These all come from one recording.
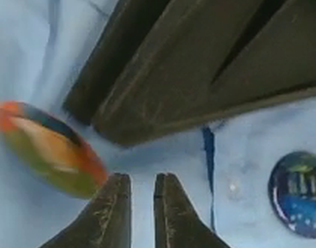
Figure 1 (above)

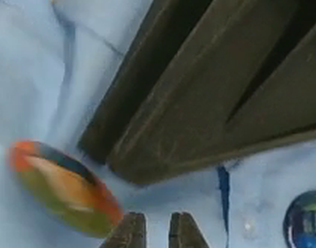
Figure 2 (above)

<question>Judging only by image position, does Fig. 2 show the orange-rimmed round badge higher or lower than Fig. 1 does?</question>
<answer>lower</answer>
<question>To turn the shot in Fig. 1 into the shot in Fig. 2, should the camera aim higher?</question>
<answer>yes</answer>
